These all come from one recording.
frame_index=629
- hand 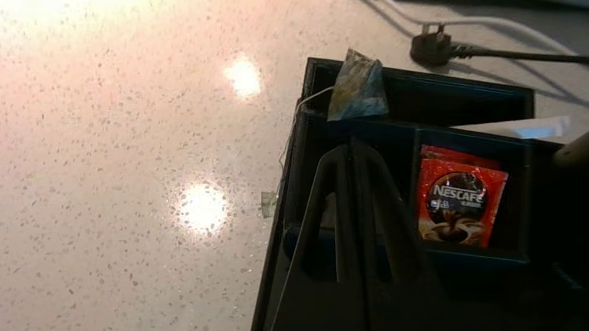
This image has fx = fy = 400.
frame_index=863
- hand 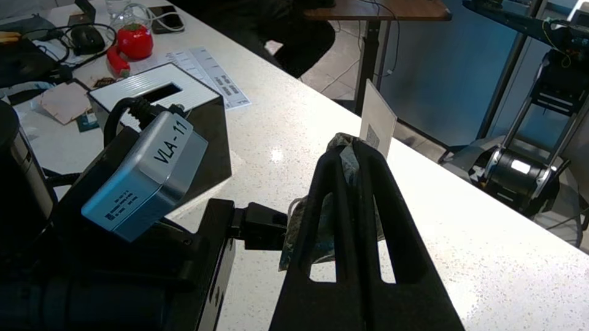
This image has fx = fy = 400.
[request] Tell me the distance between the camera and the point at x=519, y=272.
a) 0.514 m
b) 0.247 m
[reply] a)
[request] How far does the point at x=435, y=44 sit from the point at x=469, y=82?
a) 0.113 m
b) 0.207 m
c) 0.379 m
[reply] b)
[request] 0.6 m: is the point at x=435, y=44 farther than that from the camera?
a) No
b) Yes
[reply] b)
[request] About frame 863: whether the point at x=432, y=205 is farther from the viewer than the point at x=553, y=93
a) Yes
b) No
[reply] b)
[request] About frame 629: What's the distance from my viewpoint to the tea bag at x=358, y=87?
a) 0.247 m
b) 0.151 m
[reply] a)
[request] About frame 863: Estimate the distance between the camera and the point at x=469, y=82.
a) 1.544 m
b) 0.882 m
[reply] a)
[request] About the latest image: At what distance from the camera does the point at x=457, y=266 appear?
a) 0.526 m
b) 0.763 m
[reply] a)
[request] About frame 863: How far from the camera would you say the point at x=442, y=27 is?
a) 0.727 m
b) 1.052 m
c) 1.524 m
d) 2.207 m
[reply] c)
